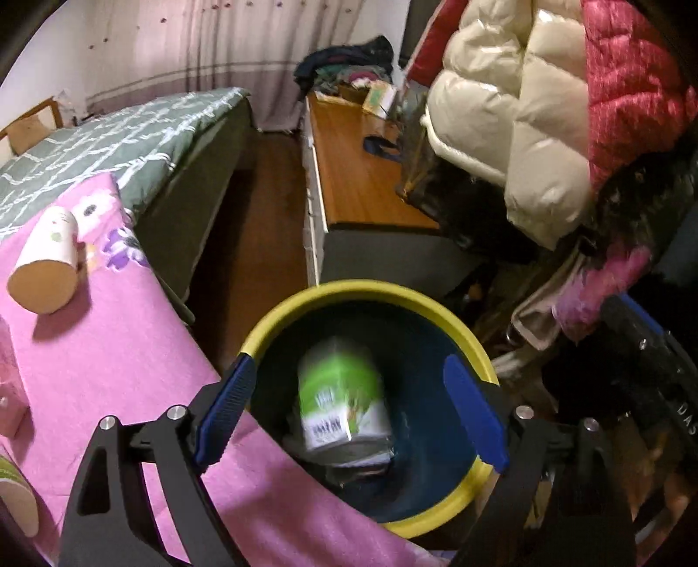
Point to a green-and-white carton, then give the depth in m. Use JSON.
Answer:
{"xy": [344, 394], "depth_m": 0.262}

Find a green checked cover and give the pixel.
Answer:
(109, 144)

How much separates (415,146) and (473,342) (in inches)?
19.87

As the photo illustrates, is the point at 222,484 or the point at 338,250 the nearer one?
the point at 222,484

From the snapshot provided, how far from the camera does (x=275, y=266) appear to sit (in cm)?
121.2

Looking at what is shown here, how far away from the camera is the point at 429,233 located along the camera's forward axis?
1.906ft

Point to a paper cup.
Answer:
(44, 266)

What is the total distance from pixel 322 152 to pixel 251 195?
96.7cm

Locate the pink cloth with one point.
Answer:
(109, 349)

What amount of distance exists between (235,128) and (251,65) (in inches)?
49.28

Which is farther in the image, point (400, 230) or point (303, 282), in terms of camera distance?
point (303, 282)

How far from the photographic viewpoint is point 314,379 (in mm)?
275

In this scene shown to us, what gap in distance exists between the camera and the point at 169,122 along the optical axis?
851 millimetres

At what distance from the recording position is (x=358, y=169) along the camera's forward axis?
710 millimetres

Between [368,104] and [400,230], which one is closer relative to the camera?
[400,230]

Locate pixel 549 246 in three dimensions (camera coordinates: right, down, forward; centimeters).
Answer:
(25.8, -5.2, 26.6)

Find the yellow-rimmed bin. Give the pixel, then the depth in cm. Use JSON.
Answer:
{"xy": [436, 305], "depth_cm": 26.0}

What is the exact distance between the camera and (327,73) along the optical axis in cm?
144.1

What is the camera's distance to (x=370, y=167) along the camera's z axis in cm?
73.3

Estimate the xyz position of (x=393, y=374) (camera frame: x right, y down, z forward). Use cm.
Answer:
(6.1, 11.2, 33.1)

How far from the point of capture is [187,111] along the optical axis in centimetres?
96.3

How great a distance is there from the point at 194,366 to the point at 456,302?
1.993 ft
